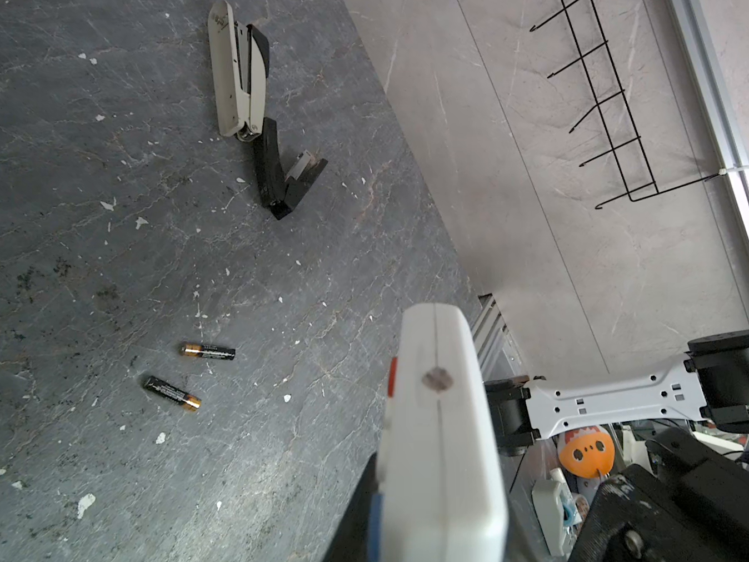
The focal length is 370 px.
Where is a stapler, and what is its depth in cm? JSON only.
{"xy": [236, 43], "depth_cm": 43.2}
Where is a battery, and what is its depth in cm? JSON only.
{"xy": [155, 383], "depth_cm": 29.3}
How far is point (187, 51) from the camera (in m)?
0.406
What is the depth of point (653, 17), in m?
0.563
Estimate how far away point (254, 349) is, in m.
0.374
